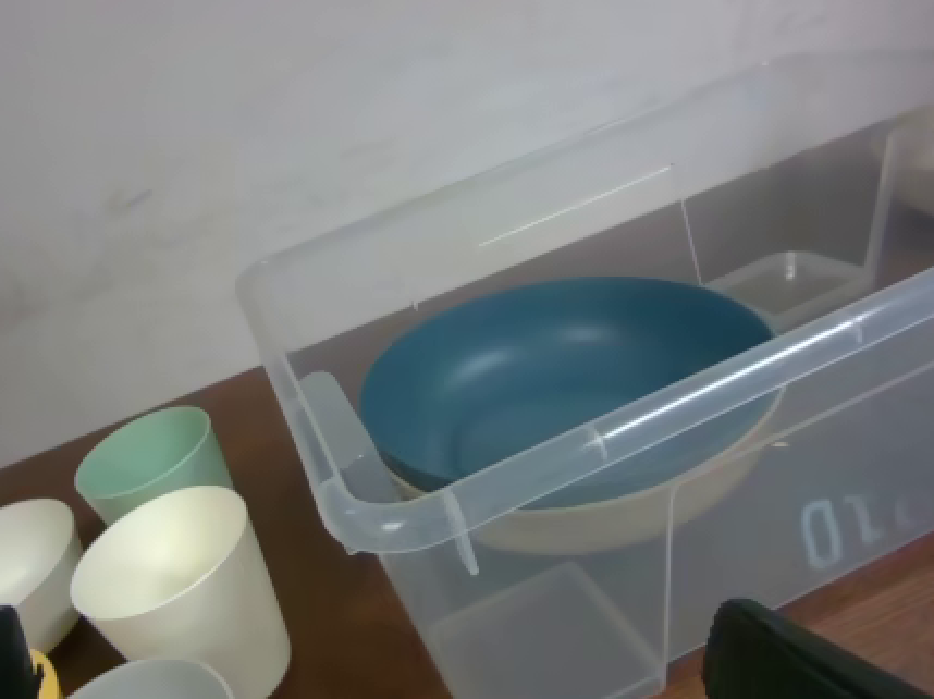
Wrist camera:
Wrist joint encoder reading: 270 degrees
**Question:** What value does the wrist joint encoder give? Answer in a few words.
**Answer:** 270 degrees

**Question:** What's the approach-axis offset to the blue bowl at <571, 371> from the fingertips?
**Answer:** 0.314 metres along the approach axis.

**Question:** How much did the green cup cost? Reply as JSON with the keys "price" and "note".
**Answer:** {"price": null, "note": "The price can't be told from the photo."}

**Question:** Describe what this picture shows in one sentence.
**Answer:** A clear plastic bin holding a blue bowl stacked with a cream one sits on a brown wooden surface by a pale wall, with white and green cups beside it.

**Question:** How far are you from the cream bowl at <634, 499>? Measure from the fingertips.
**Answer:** The fingertips are 0.140 metres from the cream bowl at <634, 499>.

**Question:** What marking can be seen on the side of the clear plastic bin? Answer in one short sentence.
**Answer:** It has pale blue characters on its side that look like digits seen backwards.

